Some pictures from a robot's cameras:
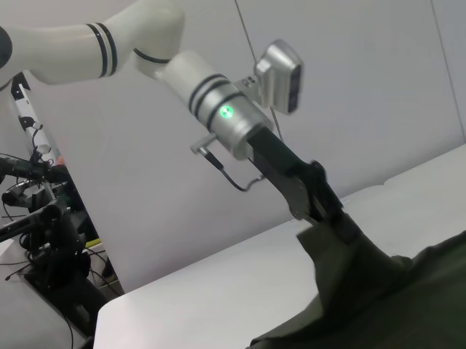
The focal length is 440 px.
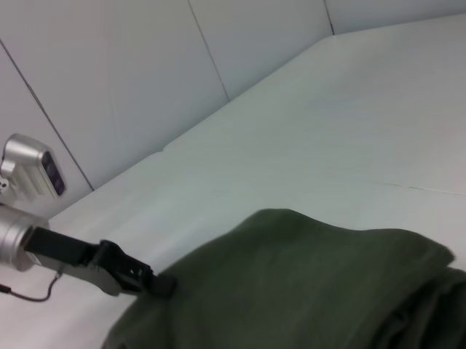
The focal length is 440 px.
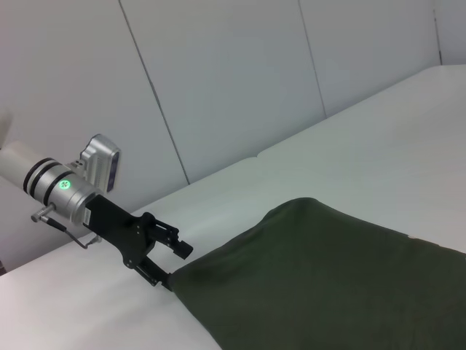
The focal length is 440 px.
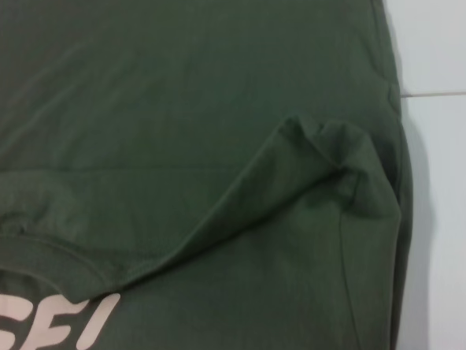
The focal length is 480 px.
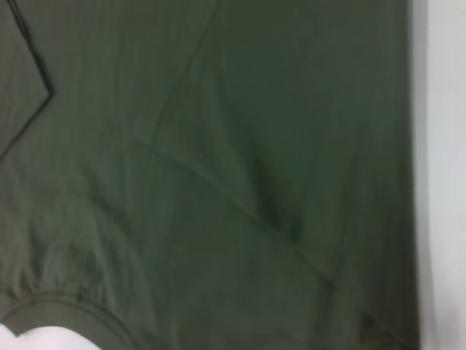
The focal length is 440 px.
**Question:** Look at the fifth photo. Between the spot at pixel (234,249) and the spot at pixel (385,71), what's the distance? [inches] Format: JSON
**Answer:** {"result_in": 4.9}

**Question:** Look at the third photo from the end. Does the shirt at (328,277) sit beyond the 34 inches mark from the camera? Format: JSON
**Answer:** {"result": false}

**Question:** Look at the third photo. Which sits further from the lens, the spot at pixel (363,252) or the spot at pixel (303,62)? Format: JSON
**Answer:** {"result": "spot at pixel (303,62)"}

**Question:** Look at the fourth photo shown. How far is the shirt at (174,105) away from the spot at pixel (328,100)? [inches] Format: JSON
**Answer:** {"result_in": 4.2}

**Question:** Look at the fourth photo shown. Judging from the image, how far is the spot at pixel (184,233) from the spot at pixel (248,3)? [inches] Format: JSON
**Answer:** {"result_in": 8.0}

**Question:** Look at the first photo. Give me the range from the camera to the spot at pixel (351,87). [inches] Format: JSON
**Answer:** {"result_in": 34.8}

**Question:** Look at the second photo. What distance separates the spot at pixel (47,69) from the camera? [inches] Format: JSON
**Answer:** {"result_in": 32.2}

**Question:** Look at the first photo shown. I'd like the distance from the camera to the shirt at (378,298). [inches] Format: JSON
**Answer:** {"result_in": 19.8}

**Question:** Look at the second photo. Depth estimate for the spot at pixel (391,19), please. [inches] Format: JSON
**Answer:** {"result_in": 40.3}

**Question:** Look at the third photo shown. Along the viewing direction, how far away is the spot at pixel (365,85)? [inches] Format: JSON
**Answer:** {"result_in": 43.6}

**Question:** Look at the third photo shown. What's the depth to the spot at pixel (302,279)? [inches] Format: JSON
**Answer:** {"result_in": 19.5}

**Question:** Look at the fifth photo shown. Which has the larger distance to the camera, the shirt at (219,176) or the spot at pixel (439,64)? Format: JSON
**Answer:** {"result": "shirt at (219,176)"}

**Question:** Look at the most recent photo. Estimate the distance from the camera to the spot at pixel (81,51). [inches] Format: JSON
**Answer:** {"result_in": 13.4}

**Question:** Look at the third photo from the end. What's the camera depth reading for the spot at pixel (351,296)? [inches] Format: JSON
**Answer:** {"result_in": 17.4}

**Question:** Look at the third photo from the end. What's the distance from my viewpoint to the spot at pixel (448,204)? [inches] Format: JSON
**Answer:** {"result_in": 21.5}

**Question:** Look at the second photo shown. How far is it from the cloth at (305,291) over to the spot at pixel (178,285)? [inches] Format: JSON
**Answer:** {"result_in": 5.5}

